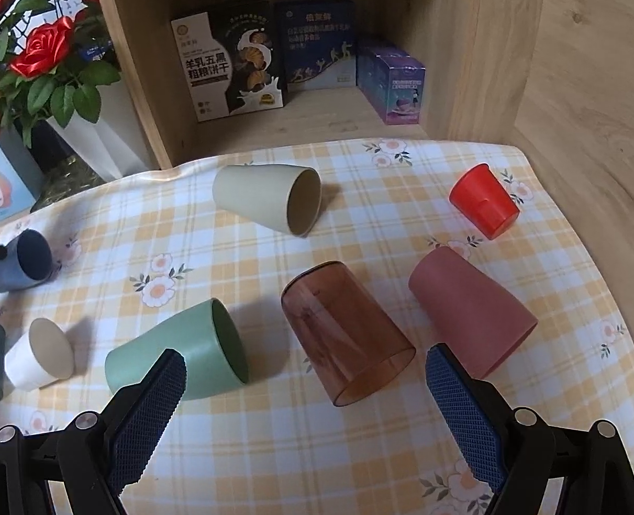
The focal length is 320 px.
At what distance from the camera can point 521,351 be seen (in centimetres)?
24.9

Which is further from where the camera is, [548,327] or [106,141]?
[106,141]

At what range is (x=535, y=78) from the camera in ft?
1.118

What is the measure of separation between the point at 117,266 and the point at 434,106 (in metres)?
0.508

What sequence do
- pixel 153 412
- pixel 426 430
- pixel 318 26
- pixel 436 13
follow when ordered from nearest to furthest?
pixel 153 412 < pixel 426 430 < pixel 436 13 < pixel 318 26

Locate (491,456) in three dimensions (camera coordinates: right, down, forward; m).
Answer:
(0.045, 0.049, 0.061)

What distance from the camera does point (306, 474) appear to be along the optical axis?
0.200m

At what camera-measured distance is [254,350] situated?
26.5 cm

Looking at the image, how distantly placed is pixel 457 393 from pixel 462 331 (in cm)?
15.0

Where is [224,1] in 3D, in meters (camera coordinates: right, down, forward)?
(-0.177, -0.517, 0.478)

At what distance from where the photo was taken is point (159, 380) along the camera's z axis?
0.087 m

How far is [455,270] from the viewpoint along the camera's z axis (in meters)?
0.242

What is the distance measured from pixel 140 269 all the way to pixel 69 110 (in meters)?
0.204

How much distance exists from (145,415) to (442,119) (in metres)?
0.509

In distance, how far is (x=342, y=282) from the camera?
0.764ft

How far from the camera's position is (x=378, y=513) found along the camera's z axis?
17.8 cm

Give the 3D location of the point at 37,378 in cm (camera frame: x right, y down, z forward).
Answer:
(-26.3, 11.3, 20.4)

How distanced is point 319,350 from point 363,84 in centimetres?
56.4

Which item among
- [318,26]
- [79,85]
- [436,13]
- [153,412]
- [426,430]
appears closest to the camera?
[153,412]

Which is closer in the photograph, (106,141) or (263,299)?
(263,299)

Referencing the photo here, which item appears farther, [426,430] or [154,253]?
[154,253]

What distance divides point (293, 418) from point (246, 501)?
7.7 cm

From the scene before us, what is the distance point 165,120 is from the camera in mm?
384
